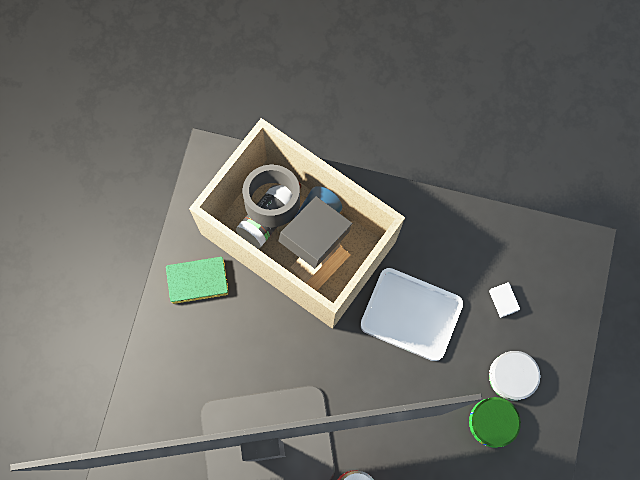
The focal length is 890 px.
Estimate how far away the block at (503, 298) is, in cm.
154.3
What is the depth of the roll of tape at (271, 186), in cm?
154.7
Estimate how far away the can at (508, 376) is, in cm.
154.9
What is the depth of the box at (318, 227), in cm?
156.9
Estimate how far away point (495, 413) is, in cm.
155.0
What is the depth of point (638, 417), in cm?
243.0
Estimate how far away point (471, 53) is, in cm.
268.6
